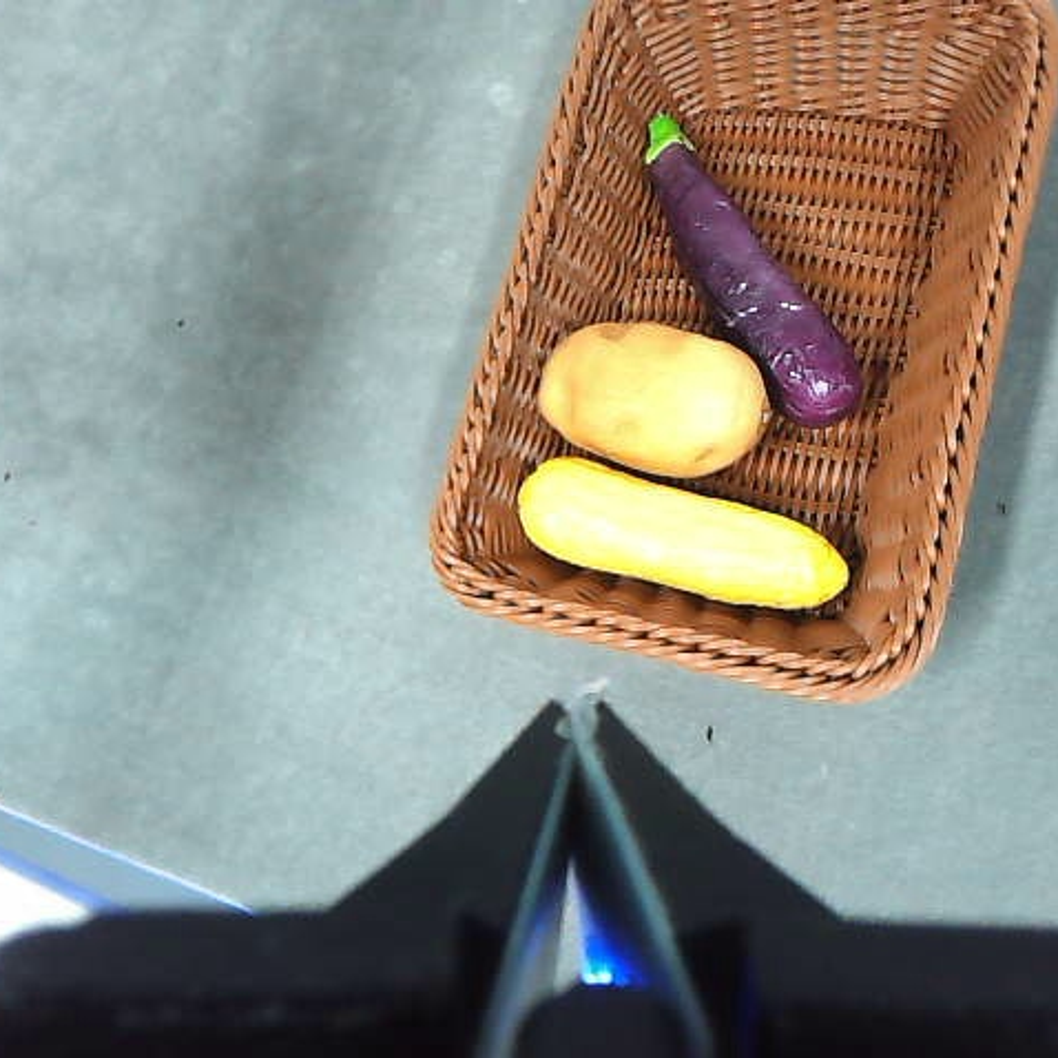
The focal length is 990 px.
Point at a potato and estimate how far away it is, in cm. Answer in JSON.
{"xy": [654, 399], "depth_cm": 37.5}
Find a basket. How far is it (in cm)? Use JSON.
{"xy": [507, 421], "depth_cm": 40.2}
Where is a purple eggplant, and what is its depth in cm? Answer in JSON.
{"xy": [753, 275], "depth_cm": 39.6}
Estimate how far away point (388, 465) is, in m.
0.475
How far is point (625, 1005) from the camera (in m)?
0.069
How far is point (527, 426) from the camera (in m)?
0.412
